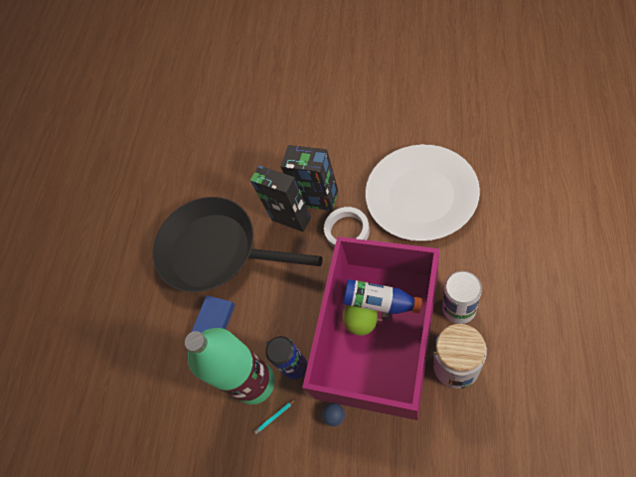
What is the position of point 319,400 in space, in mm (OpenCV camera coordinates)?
(3, 318, 1019)

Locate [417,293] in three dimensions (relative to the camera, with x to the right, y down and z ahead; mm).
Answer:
(206, 114, 1076)

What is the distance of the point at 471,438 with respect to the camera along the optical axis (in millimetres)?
941

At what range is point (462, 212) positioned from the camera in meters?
1.13

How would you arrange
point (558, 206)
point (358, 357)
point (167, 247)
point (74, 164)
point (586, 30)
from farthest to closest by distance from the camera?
1. point (74, 164)
2. point (586, 30)
3. point (167, 247)
4. point (558, 206)
5. point (358, 357)

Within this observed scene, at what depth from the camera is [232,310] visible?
113.2 cm

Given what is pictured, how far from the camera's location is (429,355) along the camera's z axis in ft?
3.35

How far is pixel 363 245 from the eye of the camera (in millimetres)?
1029

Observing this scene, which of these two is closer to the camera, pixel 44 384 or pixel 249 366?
pixel 249 366

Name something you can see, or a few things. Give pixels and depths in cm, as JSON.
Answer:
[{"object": "box", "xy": [281, 198], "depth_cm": 107.4}]

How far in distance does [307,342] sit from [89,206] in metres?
0.69

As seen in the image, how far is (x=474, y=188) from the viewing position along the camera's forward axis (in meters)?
1.14

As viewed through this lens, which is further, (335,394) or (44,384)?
(44,384)

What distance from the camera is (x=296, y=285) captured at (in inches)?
44.77

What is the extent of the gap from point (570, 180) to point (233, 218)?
76.2cm

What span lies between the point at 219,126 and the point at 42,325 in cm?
64.9

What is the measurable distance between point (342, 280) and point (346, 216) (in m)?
0.17

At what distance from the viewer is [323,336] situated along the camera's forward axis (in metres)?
0.99
